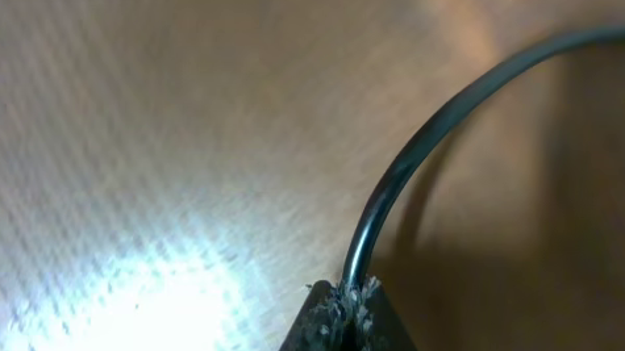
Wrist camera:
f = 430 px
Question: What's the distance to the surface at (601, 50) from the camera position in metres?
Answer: ~0.106 m

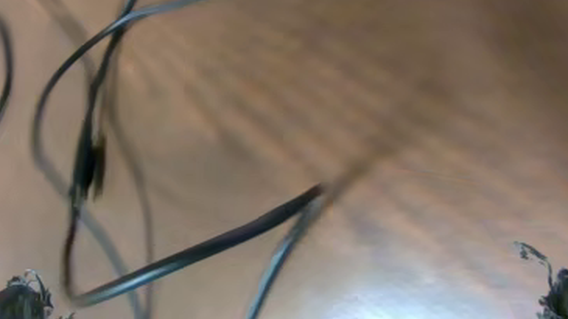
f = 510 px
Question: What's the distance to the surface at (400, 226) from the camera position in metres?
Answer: ~0.218 m

